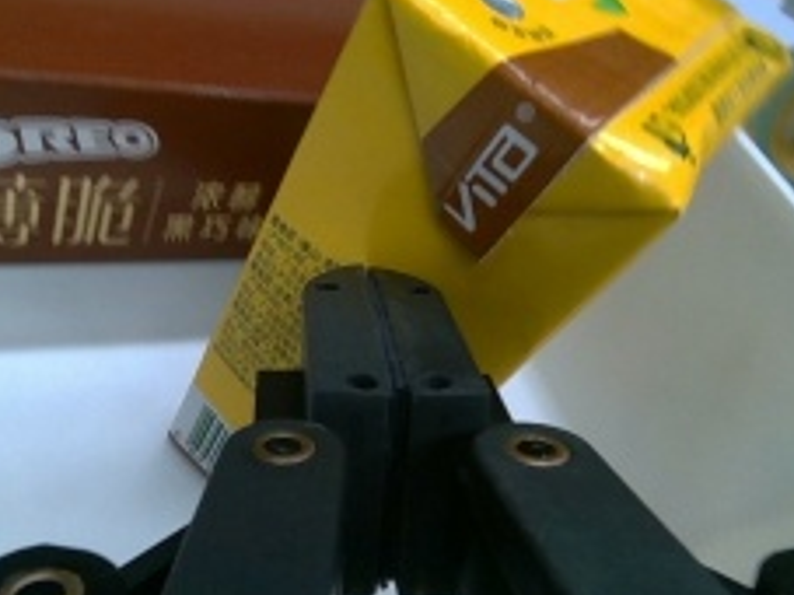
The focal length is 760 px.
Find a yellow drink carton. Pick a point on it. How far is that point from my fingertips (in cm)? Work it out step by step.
Where the fingertips would meet: at (382, 346), depth: about 11.2 cm
Yellow drink carton: at (547, 78), depth: about 8.5 cm
Ahead = object depth - fingertip depth = 8.5 - 11.2 = -2.7 cm
Right of the fingertips: about 1.6 cm
Down from the fingertips: about -3.0 cm
Distance = sqrt(ahead^2 + right^2 + down^2) = sqrt((-2.7)^2 + 1.6^2 + (-3.0)^2) = 4.3 cm
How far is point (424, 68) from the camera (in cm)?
8.1
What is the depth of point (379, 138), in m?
0.089
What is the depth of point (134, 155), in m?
0.154
